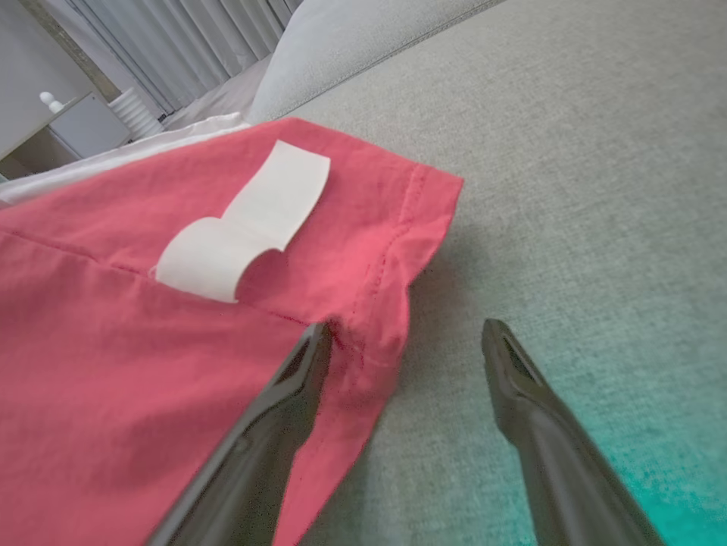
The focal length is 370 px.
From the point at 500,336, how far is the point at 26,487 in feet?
0.455

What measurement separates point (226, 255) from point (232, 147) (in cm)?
4.8

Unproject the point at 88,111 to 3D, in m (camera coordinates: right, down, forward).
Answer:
(-1.706, -1.000, 2.523)

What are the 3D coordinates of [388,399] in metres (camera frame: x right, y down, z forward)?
(0.007, 0.037, 0.107)

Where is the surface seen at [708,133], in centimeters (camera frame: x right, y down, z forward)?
(11.0, -4.5, 10.9)

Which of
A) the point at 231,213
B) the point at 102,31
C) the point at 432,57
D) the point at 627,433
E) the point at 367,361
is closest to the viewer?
the point at 627,433

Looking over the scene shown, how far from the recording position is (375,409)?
0.106 meters

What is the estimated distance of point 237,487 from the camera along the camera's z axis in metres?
0.061

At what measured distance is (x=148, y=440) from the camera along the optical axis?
0.346ft

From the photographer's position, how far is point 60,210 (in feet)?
0.461

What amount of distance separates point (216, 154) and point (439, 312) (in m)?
0.097

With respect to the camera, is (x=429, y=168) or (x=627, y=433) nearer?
(x=627, y=433)

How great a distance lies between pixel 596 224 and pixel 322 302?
8.5 cm

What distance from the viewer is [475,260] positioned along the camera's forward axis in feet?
0.395

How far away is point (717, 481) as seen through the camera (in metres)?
0.062

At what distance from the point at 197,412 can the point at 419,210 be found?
3.43 inches

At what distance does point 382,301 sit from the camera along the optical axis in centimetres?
10.3

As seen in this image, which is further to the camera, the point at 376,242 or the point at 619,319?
the point at 376,242

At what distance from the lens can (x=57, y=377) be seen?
0.392 feet

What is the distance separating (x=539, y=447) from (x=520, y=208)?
0.085 m

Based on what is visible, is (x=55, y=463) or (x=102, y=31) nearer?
(x=55, y=463)

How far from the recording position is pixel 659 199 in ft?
0.338

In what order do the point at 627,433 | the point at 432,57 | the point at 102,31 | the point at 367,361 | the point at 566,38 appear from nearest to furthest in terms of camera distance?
the point at 627,433 → the point at 367,361 → the point at 566,38 → the point at 432,57 → the point at 102,31
